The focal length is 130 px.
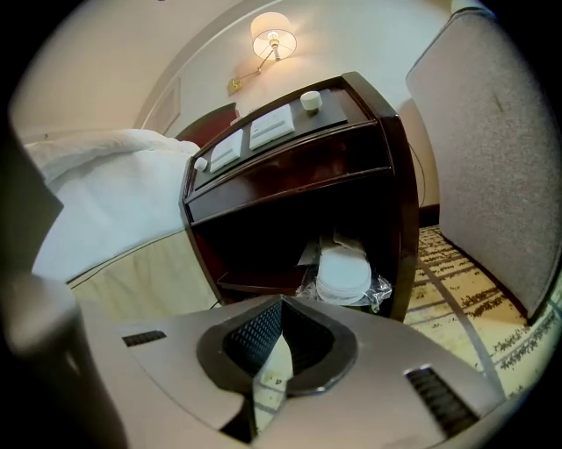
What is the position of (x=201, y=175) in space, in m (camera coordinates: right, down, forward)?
(-0.207, -0.138, 0.303)

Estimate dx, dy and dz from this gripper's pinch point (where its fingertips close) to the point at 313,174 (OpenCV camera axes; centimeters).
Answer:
(5.5, -13.2, 7.8)

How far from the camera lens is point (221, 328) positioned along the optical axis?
2.02 inches

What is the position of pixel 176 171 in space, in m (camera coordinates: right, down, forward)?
(-0.338, -0.187, 0.348)

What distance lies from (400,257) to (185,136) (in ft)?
5.012

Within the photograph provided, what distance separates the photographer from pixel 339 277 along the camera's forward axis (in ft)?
0.620

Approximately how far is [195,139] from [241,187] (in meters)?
1.086

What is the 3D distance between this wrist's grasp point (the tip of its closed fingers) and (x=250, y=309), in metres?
0.034

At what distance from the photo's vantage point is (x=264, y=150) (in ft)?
0.693

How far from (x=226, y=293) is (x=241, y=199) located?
318mm

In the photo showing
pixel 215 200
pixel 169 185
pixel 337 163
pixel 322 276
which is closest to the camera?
pixel 337 163

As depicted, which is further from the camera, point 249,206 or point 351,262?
point 249,206

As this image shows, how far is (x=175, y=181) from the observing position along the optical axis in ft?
1.120

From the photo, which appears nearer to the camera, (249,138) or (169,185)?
(249,138)

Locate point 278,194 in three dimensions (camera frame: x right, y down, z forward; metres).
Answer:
(-0.003, -0.056, 0.212)

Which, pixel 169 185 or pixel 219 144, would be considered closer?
pixel 219 144

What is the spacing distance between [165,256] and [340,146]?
466mm

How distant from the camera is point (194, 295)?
1.145ft

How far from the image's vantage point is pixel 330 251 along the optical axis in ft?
0.841

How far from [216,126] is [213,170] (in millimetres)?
827

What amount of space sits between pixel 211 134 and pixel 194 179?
76.7cm

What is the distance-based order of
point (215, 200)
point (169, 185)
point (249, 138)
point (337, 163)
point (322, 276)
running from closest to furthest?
point (337, 163) < point (322, 276) < point (249, 138) < point (215, 200) < point (169, 185)

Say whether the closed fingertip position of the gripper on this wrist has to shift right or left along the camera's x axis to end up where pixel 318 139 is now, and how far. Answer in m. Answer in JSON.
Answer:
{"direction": "right", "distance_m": 0.061}

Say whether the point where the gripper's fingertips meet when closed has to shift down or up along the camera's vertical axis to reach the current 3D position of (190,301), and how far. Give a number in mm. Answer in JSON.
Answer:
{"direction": "down", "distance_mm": 172}

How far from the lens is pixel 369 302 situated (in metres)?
0.156

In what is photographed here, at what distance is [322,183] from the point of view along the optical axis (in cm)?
18.1

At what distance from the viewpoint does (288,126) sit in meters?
0.187
